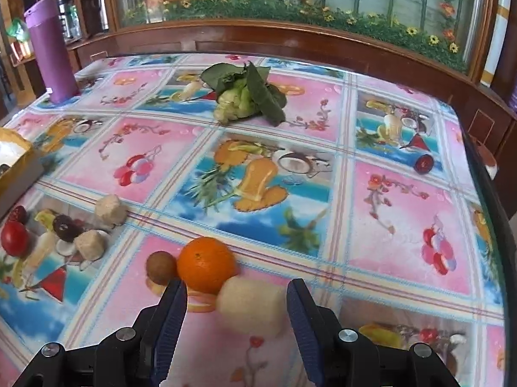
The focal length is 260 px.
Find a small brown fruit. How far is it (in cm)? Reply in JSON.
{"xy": [160, 267], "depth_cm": 15.4}
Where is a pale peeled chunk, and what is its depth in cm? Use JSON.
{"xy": [252, 305], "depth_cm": 12.8}
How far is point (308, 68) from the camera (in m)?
0.345
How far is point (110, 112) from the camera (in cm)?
32.9
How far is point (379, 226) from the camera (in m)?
0.191
